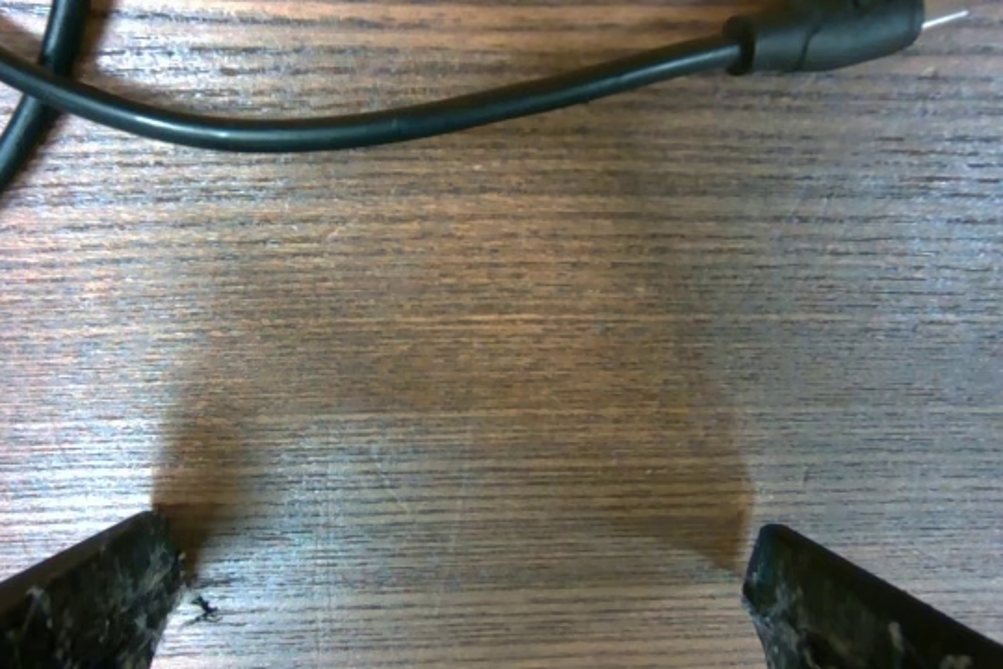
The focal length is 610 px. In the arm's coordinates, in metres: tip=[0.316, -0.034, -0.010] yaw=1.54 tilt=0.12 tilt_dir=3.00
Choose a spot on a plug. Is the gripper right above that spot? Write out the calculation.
Plug: at (810, 36)
Going straight down, the gripper lands at: (465, 534)
Gap right in the picture ≈ 0.040 m
Gap up in the picture ≈ 0.074 m
Picture right, in the arm's axes = (cos(yaw), sin(yaw)) = (cos(1.54), sin(1.54)) = (0.031, 1.000)
Picture up, in the arm's axes = (-sin(yaw), cos(yaw)) = (-1.000, 0.031)
Move = gap right · picture right + gap up · picture up = 0.040 · (0.031, 1.000) + 0.074 · (-1.000, 0.031) = (-0.073, 0.042) m
Goal = tip + move = (0.316, -0.034) + (-0.073, 0.042) = (0.243, 0.008) m
Distance to move = √((-0.073)² + 0.042²) = 0.084 m
Lined up (within 0.02 m)? 0.084 ≥ 0.02, so no
